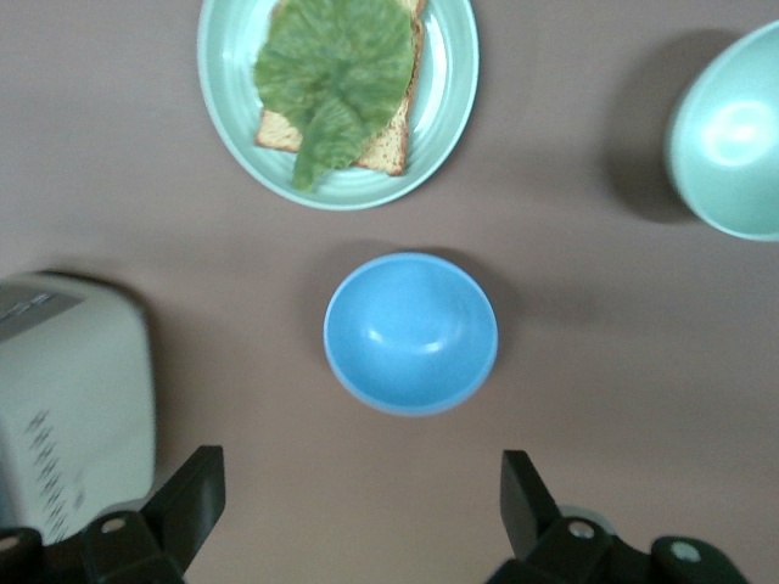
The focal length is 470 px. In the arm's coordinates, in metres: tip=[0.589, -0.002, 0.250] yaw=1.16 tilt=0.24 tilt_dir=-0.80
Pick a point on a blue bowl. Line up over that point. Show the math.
Blue bowl: pixel (409, 321)
Spot straight below the gripper: (407, 283)
Error right in the picture ≈ 0.001 m
Error up in the picture ≈ -0.037 m
Picture right, in the arm's axes = (cos(yaw), sin(yaw)) = (cos(1.16), sin(1.16)) = (0.399, 0.917)
Picture up, in the arm's axes = (-sin(yaw), cos(yaw)) = (-0.917, 0.399)
Move = error right × picture right + error up × picture up = 0.001 × (0.399, 0.917) + (-0.037) × (-0.917, 0.399) = (0.034, -0.014) m
Target = tip + move = (0.589, -0.002) + (0.034, -0.014) = (0.623, -0.016) m
Length of the move = √(0.034² + (-0.014)²) = 0.037 m
Lined up before moving (within 0.02 m)? 0.037 ≥ 0.02, so no
